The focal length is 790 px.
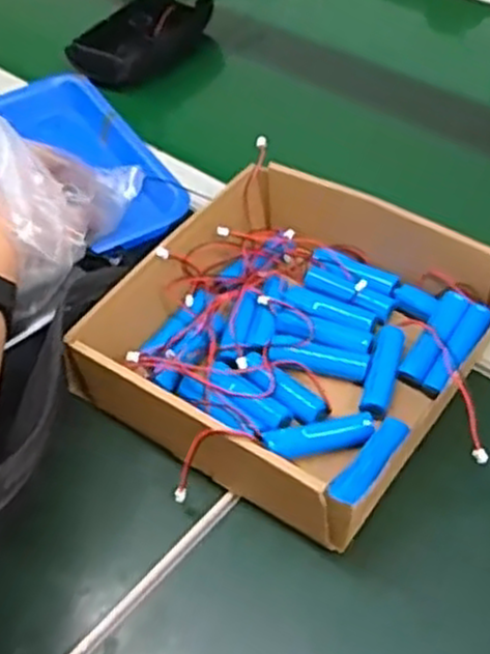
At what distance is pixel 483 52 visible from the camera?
990mm

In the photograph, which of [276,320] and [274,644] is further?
[276,320]

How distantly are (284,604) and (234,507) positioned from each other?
6.9 centimetres

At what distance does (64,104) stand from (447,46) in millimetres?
522

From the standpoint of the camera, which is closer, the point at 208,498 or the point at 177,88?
the point at 208,498

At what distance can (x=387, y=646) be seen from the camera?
40.8 cm

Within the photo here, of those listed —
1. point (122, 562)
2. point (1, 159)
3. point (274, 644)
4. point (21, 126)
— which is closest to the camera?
point (274, 644)

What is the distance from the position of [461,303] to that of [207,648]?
0.871 feet

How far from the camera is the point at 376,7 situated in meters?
1.027

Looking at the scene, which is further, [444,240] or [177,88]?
[177,88]

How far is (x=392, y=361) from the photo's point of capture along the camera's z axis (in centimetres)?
50.8

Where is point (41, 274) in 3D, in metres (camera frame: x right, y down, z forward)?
(-0.132, -0.034, 0.527)

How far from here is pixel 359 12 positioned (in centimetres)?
104.4

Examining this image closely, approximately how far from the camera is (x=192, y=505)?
0.484 m

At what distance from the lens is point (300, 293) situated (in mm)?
554

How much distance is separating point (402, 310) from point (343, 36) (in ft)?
2.159

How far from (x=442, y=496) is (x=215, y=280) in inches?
8.72

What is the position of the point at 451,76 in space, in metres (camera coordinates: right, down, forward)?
(0.271, -0.328, 1.028)

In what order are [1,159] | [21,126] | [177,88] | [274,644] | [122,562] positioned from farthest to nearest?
[177,88]
[21,126]
[1,159]
[122,562]
[274,644]

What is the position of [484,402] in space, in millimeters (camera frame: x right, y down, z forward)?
(157, 50, 509)

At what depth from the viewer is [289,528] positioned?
46.3 cm

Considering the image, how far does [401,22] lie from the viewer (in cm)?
102.0
